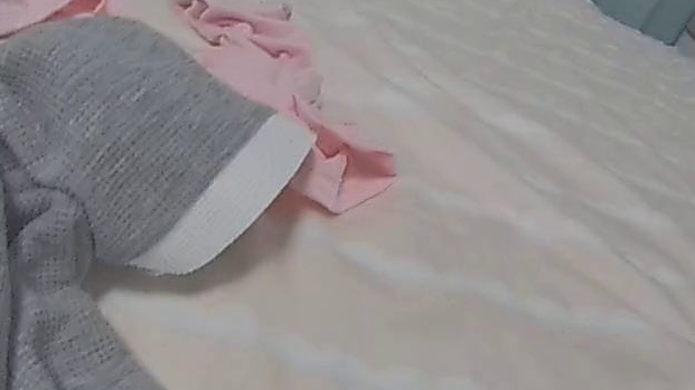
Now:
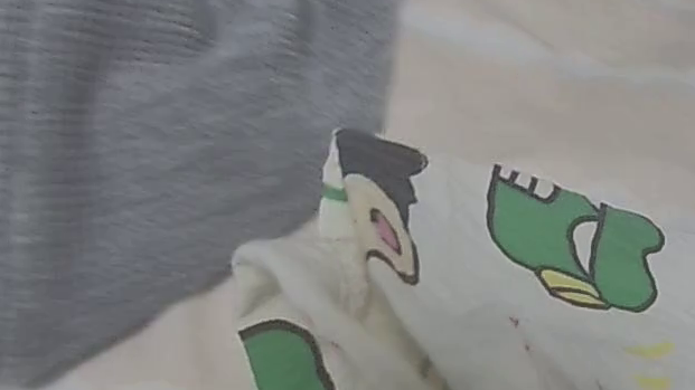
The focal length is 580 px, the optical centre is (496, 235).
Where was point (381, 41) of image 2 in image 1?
out of view
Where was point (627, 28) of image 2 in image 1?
out of view
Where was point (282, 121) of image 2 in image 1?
out of view
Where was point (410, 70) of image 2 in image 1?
out of view
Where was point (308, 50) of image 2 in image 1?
out of view
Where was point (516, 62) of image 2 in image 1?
out of view
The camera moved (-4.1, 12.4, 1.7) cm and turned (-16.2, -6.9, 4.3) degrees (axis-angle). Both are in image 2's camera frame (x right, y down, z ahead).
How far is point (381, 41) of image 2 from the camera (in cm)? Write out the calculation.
Same point in image 1: out of view, so can't triangulate
Depth by eye ~ 17.2 cm
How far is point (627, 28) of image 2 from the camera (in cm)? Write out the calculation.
Same point in image 1: out of view, so can't triangulate
Depth by eye ~ 24.5 cm
